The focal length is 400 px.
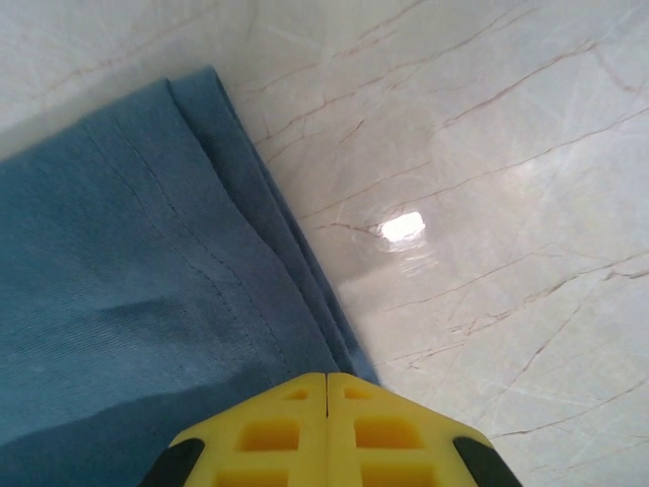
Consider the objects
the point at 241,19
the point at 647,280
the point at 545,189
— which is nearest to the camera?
the point at 241,19

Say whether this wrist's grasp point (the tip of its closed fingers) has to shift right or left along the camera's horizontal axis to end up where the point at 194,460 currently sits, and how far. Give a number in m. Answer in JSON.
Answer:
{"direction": "left", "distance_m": 0.020}

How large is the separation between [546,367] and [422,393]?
4.6 centimetres

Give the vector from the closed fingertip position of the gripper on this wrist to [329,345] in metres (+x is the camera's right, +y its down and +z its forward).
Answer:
(0.001, -0.008, 0.016)

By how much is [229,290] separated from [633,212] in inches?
4.61

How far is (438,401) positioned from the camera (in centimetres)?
13.9

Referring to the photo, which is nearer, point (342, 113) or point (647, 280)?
point (342, 113)

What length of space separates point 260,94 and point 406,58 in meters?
0.033

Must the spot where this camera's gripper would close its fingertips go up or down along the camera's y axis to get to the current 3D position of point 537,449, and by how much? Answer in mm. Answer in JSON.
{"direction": "down", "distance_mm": 49}

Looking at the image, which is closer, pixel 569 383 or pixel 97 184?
pixel 97 184

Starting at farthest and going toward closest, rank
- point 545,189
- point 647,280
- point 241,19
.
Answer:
1. point 647,280
2. point 545,189
3. point 241,19

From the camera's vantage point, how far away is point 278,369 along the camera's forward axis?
0.352ft

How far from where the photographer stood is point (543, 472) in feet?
0.559

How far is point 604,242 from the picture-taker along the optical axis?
0.119 meters

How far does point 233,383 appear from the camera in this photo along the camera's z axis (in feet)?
0.354

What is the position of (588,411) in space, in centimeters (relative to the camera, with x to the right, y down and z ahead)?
(10.6, 6.6, 15.6)

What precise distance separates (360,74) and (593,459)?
191 mm

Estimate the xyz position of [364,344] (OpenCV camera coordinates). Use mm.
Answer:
(14, 31, 122)

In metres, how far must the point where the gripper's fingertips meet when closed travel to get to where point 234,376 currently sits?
0.028

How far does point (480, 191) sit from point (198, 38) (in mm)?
77

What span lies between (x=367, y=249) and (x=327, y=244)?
11 mm

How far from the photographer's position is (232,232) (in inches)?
3.47

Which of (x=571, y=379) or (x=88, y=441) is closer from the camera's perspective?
(x=88, y=441)

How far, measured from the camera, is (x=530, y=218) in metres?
0.111

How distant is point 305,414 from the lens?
7.1 cm

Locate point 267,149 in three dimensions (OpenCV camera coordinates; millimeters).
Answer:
(-12, -22, 92)

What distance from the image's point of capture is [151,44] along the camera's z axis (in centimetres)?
7.9
